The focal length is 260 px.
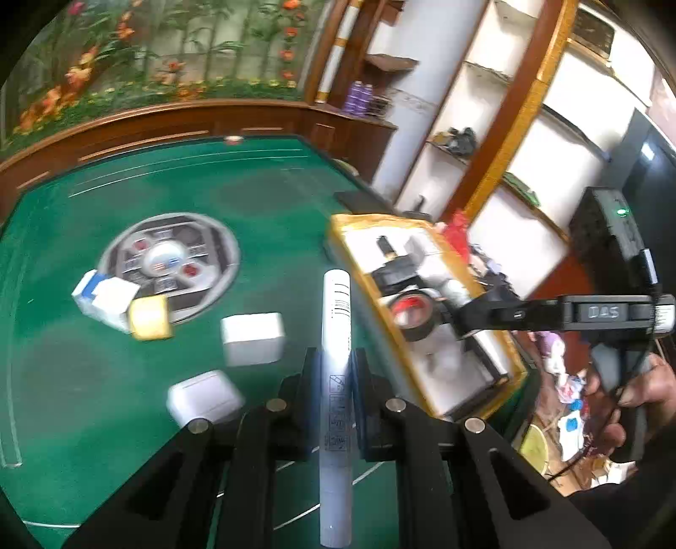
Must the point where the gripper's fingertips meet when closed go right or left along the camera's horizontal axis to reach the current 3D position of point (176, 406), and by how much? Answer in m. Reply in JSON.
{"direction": "left", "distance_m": 0.113}

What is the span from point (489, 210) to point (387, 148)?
0.789 meters

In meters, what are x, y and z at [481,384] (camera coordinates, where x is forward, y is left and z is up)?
(0.264, -0.174, -0.119)

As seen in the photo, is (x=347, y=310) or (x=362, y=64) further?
(x=362, y=64)

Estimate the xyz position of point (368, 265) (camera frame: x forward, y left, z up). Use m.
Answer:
(0.344, -0.041, 0.026)

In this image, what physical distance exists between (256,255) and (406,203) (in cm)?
127.7

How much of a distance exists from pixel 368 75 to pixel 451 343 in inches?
61.36

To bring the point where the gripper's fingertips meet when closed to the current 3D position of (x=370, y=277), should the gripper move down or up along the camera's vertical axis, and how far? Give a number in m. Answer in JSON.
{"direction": "up", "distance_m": 0.044}

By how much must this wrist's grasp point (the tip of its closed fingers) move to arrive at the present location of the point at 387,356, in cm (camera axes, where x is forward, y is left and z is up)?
(12.4, -5.1, -3.7)

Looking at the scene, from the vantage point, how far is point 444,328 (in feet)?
0.934

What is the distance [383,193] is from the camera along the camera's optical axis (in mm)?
1682

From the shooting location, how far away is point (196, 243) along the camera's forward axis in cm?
28.9

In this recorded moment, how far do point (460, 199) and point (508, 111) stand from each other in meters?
0.535

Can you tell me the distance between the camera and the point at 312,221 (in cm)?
39.2

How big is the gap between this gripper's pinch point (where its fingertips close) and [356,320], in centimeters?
15.9

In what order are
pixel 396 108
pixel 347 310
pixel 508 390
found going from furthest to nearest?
1. pixel 396 108
2. pixel 508 390
3. pixel 347 310

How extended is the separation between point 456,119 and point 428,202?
0.521 metres

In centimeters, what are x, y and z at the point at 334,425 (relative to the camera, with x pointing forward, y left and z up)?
(10.1, 0.1, -6.0)

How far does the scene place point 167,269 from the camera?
251 mm

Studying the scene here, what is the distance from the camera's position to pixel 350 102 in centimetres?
119.8

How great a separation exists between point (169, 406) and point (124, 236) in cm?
23.7

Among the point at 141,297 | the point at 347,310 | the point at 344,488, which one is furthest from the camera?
the point at 141,297

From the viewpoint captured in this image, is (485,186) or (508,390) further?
(485,186)

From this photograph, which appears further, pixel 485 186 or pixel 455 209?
pixel 455 209

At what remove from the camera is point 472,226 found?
4.008 ft

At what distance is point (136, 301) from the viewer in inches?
7.02

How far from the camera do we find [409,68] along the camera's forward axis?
3.710 ft
